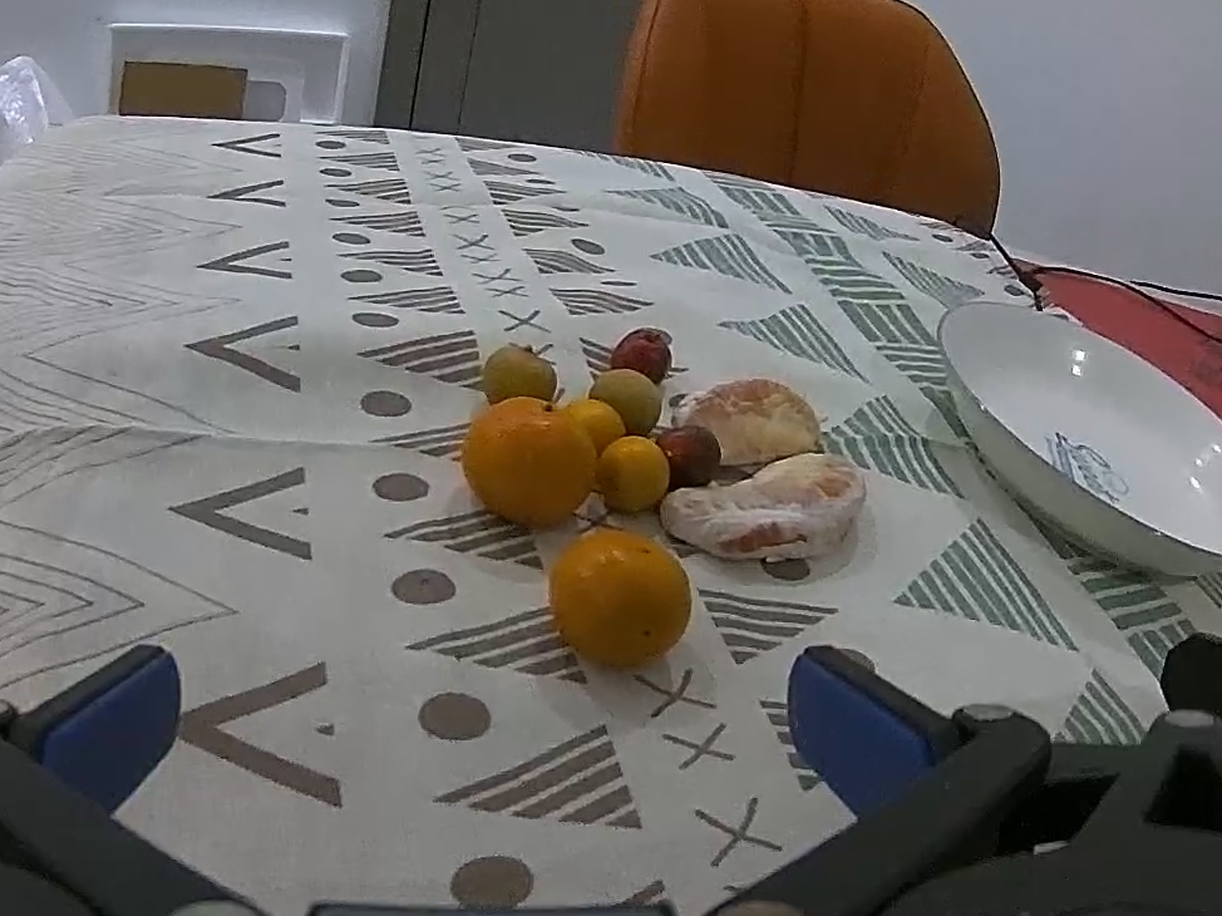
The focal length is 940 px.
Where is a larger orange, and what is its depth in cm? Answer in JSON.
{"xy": [530, 458], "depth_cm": 28.8}
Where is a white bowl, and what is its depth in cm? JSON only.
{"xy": [1100, 441], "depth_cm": 41.6}
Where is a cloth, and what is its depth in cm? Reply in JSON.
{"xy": [167, 390], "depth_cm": 32.2}
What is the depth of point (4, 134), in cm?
142.4
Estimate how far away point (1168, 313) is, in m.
0.683
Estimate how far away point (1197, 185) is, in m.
0.883
